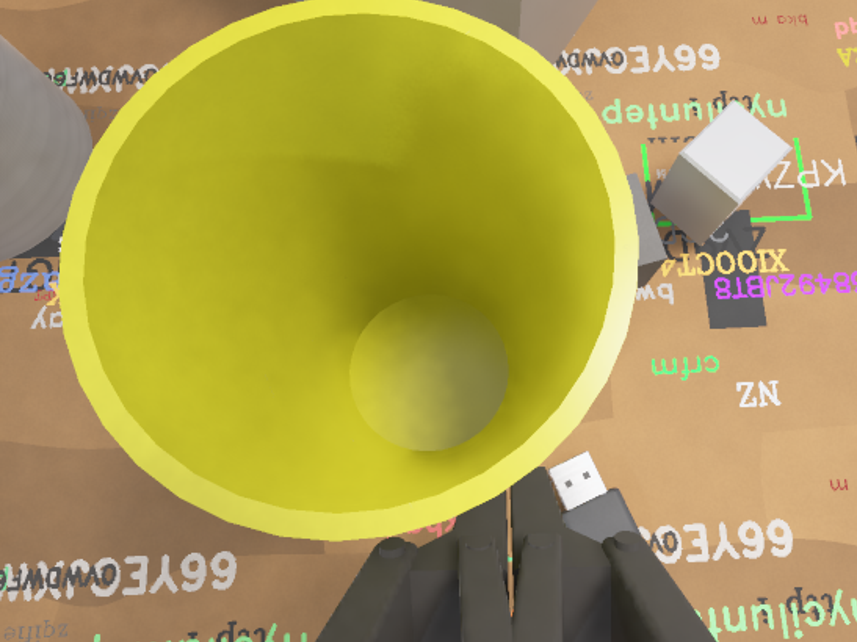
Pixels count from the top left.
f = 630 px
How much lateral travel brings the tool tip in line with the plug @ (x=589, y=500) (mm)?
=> 22 mm to the right
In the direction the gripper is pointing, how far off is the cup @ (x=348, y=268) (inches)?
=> approximately 0.5 in
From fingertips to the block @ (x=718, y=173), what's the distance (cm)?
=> approximately 9.8 cm
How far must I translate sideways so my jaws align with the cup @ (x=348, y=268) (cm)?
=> 3.8 cm to the left
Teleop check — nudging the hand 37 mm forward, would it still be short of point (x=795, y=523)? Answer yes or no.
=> no
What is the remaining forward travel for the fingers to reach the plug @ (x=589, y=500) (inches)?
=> approximately 0.7 in
